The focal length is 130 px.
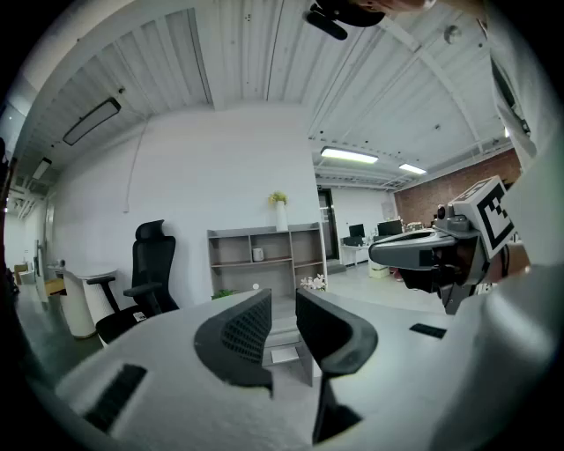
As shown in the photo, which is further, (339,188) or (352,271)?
(339,188)

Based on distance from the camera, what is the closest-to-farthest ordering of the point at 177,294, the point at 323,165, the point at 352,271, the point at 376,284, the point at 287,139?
1. the point at 177,294
2. the point at 287,139
3. the point at 376,284
4. the point at 323,165
5. the point at 352,271

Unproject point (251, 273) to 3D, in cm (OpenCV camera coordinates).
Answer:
(-26.0, 40.5, 104.8)

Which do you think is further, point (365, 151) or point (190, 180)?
point (365, 151)

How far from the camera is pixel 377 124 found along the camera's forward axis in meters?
1.675

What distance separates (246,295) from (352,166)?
12.891 ft

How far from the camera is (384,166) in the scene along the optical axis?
3.099 metres

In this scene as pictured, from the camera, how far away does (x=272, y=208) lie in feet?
3.758

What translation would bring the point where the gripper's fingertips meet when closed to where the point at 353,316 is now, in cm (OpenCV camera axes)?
(3.1, -0.3, -5.0)

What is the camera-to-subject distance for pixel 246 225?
3.573 ft

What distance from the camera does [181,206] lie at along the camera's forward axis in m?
1.004

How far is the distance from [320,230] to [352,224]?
372.1 cm

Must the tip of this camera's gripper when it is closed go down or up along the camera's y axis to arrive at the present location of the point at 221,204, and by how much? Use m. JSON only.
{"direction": "up", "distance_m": 0.223}

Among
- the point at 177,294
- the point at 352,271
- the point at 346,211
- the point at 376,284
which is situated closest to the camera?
the point at 177,294

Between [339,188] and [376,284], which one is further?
[339,188]

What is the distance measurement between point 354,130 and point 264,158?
75.27 inches

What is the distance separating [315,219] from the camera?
3.939 feet

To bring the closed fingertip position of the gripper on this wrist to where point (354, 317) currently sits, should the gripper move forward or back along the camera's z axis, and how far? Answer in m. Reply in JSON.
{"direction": "back", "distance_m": 0.051}

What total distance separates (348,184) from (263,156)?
377.8 cm

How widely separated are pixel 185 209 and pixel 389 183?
241.19 inches

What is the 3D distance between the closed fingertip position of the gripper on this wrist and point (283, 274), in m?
1.050

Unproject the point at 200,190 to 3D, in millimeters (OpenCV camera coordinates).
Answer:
(-729, -300, 1049)

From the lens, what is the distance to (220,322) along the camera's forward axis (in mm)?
56

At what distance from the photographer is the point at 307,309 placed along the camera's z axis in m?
0.092

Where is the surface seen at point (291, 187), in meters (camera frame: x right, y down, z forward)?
(0.075, -0.345, 1.197)

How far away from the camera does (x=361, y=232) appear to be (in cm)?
319.3

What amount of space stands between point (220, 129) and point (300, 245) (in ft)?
4.683
